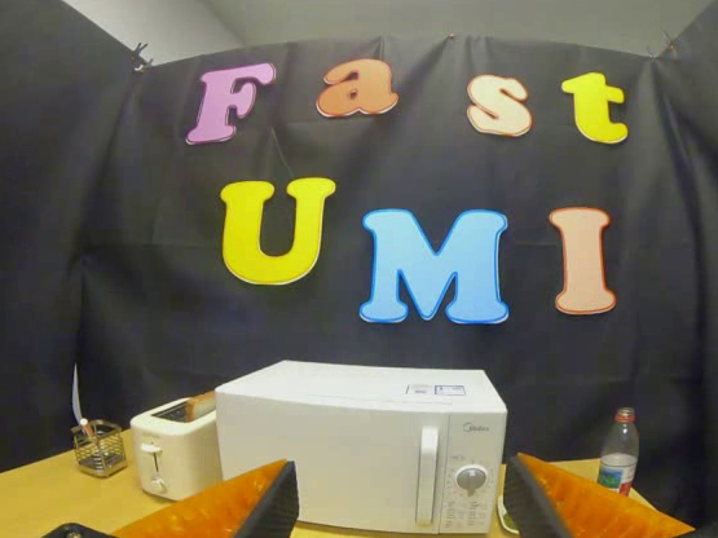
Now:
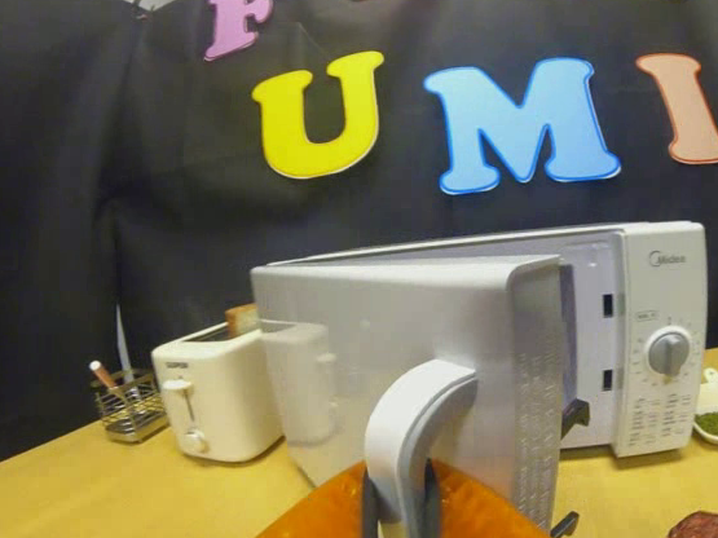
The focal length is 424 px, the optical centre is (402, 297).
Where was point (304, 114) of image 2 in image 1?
[261, 225]
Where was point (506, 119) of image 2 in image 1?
[423, 263]
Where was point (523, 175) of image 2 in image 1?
[427, 313]
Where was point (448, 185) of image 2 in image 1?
[365, 313]
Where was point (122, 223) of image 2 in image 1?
[91, 280]
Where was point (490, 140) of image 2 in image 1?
[406, 280]
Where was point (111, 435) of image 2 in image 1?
[82, 468]
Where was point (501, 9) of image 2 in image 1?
[447, 149]
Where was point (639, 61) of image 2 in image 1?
[552, 215]
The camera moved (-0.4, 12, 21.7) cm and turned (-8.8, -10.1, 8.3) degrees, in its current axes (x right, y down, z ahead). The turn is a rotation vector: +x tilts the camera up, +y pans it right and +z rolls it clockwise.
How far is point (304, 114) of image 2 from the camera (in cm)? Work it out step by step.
In image 1: (261, 225)
Lens distortion: too large to triangulate
Depth ~ 81.2 cm
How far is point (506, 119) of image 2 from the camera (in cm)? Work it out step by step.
In image 1: (423, 263)
Lens distortion: too large to triangulate
Depth ~ 71.5 cm
